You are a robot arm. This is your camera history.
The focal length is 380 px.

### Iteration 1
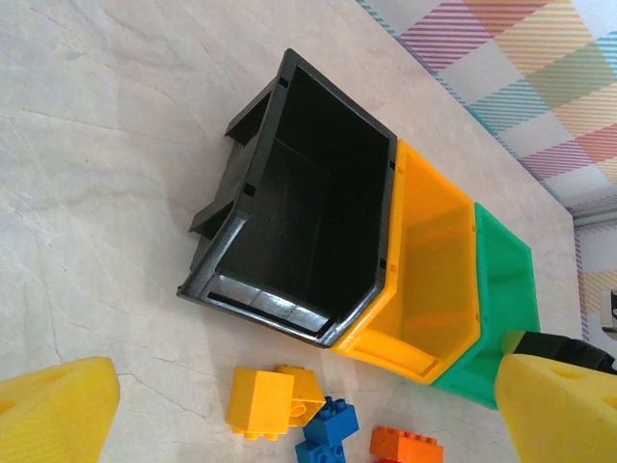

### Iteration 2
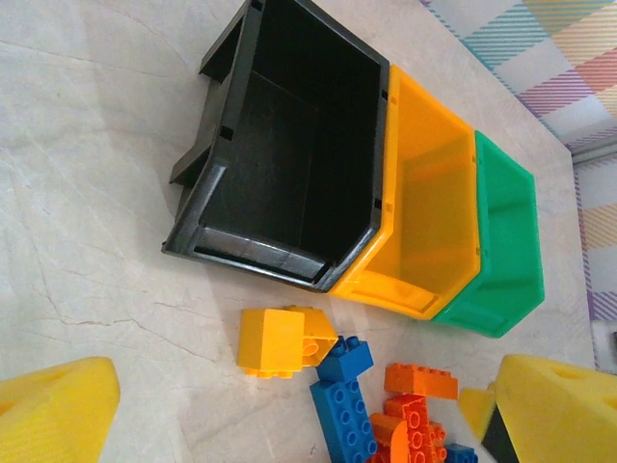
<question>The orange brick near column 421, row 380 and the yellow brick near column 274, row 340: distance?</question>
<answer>153 mm</answer>
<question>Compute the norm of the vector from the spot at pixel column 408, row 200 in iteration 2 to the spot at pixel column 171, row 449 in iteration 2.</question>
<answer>297 mm</answer>
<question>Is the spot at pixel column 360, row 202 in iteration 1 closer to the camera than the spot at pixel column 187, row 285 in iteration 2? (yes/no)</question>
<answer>no</answer>
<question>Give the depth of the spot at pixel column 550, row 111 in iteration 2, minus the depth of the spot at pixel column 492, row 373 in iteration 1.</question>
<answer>304 mm</answer>
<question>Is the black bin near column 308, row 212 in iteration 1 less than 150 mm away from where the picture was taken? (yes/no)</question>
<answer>no</answer>
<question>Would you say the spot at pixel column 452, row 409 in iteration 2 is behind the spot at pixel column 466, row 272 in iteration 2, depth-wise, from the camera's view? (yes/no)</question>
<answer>yes</answer>
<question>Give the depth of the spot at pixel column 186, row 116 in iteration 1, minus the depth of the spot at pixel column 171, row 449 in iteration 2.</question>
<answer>74 mm</answer>
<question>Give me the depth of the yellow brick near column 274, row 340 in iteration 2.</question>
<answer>240 mm</answer>
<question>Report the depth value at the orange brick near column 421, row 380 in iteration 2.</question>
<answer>318 mm</answer>
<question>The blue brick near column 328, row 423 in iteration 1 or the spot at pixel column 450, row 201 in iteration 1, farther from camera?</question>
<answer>the spot at pixel column 450, row 201 in iteration 1</answer>
